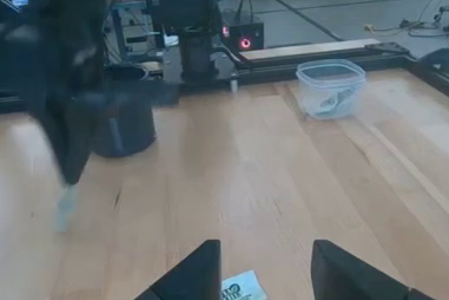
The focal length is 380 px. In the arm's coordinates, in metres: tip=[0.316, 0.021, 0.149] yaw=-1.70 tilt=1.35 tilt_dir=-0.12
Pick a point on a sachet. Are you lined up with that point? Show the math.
Sachet: at (238, 295)
Where the gripper would land if lowered straight down: below the picture
Gap right in the picture ≈ -0.021 m
Gap up in the picture ≈ 0.127 m
Picture right, in the arm's axes = (cos(yaw), sin(yaw)) = (cos(-1.70), sin(-1.70)) = (-0.129, -0.992)
Picture up, in the arm's axes = (-sin(yaw), cos(yaw)) = (0.992, -0.129)
Move = gap right · picture right + gap up · picture up = -0.021 · (-0.129, -0.992) + 0.127 · (0.992, -0.129) = (0.129, 0.004) m
New position = tip + move = (0.316, 0.021) + (0.129, 0.004) = (0.445, 0.025) m
Distance to move = √(0.129² + 0.004²) = 0.129 m
Lined up (within 0.02 m)? 0.129 ≥ 0.02, so no
